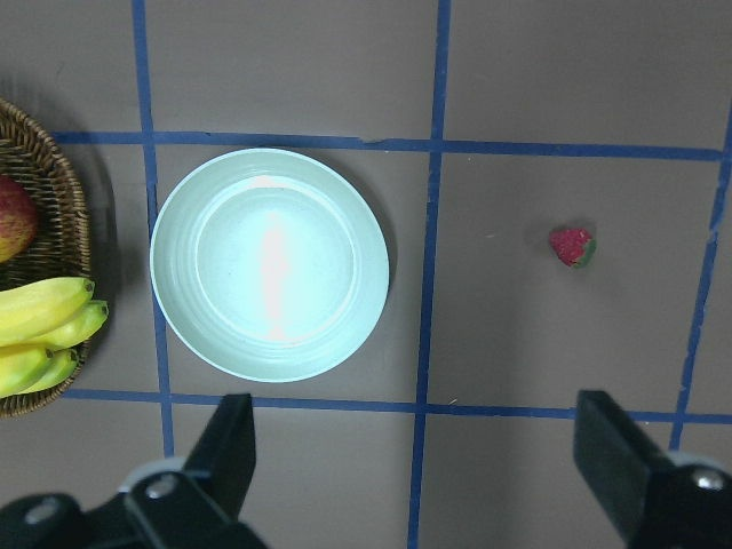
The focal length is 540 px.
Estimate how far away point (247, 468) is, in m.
0.137
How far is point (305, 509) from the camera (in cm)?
52.4
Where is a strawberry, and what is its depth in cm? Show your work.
Position in the image: (573, 245)
Opposite edges: (553, 248), (595, 248)
Size in the image = 595 - 553 = 42 px
Actual size ~ 3.2 cm
Distance from the camera = focal length * actual size / size in the image = 540 * 3.2 / 42 = 41.1 cm
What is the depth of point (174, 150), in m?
0.445
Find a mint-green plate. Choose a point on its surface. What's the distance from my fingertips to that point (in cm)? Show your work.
Where the fingertips would meet: at (413, 403), depth ~ 15.9 cm
Mint-green plate: at (270, 262), depth ~ 45.8 cm
Ahead = object depth - fingertip depth = 45.8 - 15.9 = 29.9 cm
Right of the fingertips ~ -10.1 cm
Down from the fingertips ~ -4.8 cm
Total distance = sqrt(ahead**2 + right**2 + down**2) = sqrt(29.9**2 + (-10.1)**2 + (-4.8)**2) = 31.9 cm
